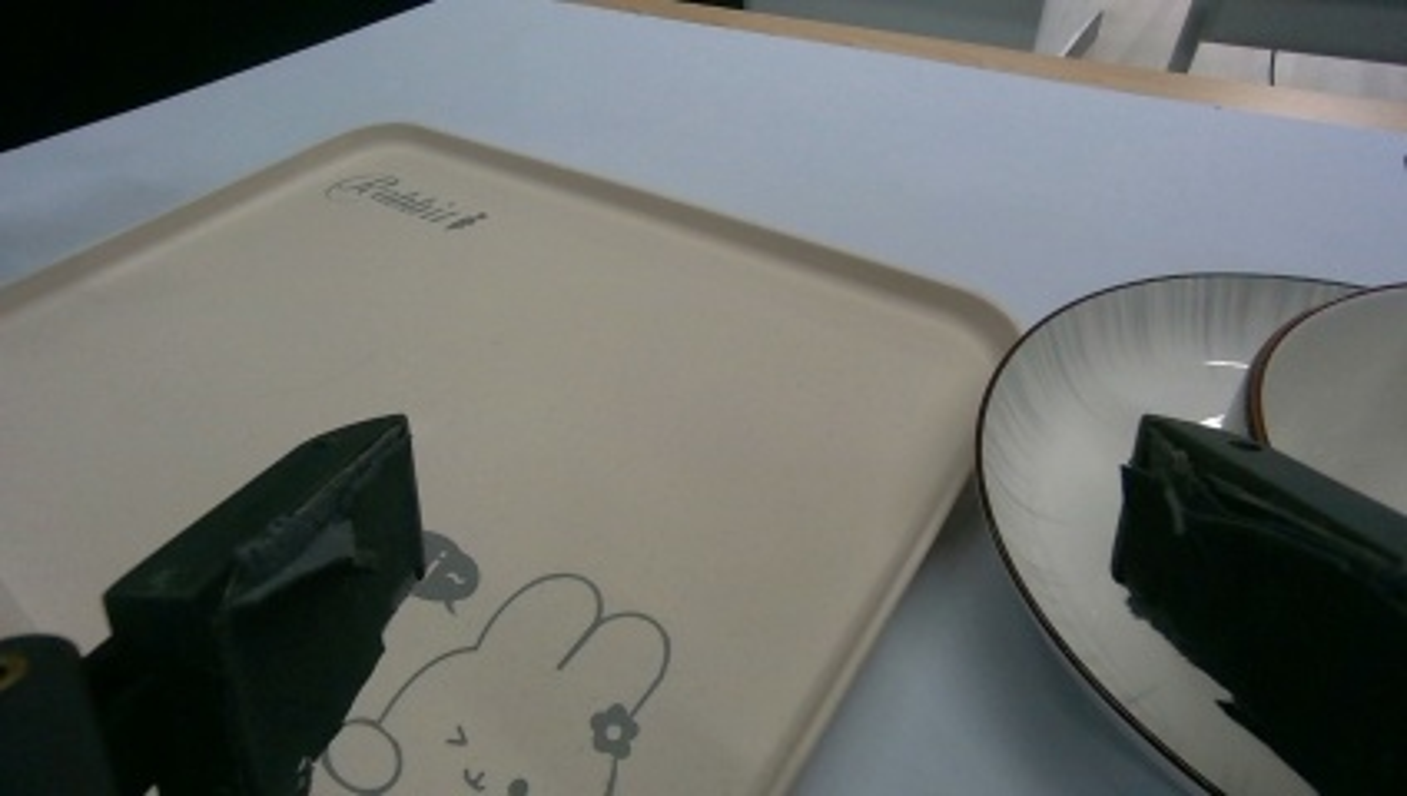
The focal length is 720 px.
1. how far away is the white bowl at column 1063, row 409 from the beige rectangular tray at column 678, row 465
116 millimeters.
